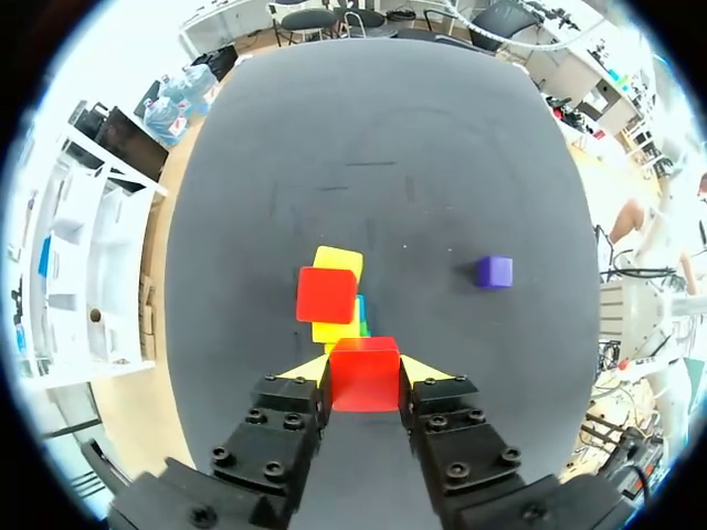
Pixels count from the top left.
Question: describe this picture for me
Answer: a fisheye view from above a dark grey table in a cluttered lab, with a black gripper at the bottom and some colourful blocks on the table.

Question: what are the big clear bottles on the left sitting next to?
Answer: the big clear bottles are on the floor next to the white shelving unit.

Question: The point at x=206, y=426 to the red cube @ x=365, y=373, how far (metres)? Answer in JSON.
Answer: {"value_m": 0.310}

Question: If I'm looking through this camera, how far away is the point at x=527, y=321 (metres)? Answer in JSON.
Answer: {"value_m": 0.231}

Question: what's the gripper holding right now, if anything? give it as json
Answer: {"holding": "red cube"}

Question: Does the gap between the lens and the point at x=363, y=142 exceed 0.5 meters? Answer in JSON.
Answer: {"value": false}

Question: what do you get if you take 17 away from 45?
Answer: taking 17 away from 45 leaves 28.

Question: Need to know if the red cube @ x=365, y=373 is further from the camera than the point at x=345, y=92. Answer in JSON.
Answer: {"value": false}

